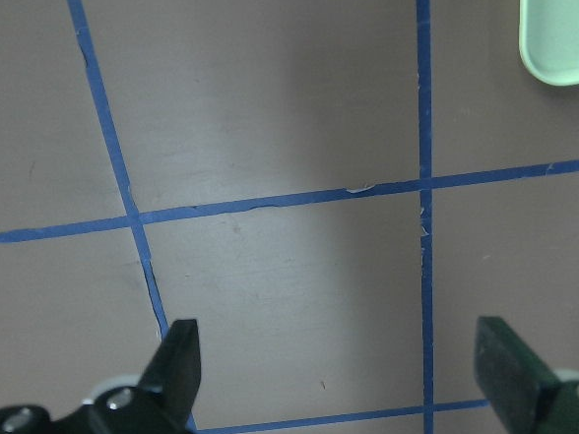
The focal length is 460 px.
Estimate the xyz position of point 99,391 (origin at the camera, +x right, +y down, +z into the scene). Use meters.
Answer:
(-0.182, 0.168, 0.449)

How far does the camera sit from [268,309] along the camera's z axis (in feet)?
1.356

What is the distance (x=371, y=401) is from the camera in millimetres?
454

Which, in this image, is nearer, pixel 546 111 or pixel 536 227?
pixel 546 111

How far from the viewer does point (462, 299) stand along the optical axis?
1.348 feet

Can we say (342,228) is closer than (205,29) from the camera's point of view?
No

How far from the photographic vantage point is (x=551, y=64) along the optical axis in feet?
1.093

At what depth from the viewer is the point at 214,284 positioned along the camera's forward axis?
0.404 m

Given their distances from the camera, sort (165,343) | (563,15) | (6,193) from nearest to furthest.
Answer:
(165,343)
(563,15)
(6,193)

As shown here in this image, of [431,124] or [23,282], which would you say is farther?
[23,282]

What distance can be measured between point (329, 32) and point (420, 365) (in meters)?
0.311

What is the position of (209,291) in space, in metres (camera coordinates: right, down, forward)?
(-0.070, 0.066, 0.407)

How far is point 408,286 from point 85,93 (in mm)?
304

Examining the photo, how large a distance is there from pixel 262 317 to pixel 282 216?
3.93 inches

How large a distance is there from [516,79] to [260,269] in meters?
0.252

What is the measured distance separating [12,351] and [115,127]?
24.2 centimetres

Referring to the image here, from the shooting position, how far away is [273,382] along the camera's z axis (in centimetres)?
44.4

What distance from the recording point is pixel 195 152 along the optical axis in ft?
1.184

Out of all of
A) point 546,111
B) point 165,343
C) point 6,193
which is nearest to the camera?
point 165,343

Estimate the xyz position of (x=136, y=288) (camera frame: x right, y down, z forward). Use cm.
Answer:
(-13.3, 6.3, 40.6)

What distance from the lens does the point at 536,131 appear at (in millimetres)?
354

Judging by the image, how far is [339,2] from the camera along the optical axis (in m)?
0.321

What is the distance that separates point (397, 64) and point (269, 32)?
9.6cm
